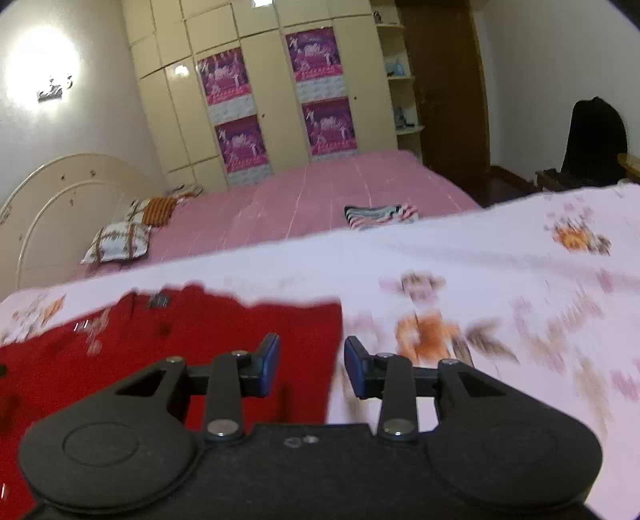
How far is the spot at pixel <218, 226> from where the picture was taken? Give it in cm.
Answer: 142.0
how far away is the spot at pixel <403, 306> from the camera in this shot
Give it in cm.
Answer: 26.0
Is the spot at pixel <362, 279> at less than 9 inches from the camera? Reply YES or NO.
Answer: NO
